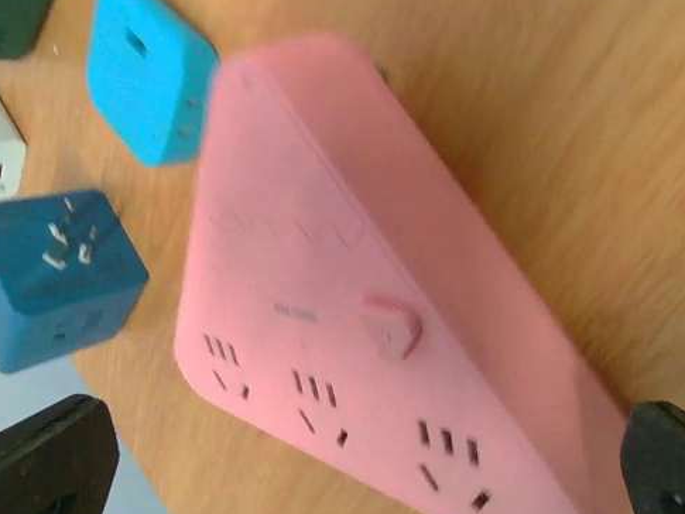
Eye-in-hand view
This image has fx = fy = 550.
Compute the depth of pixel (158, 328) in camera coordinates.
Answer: 28.0 cm
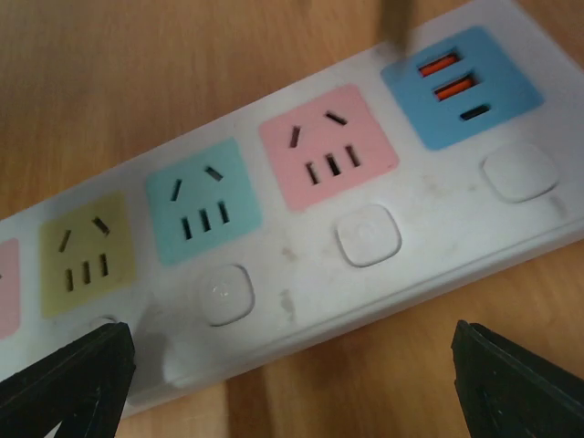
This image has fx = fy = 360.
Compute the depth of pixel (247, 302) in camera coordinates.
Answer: 9.7 cm
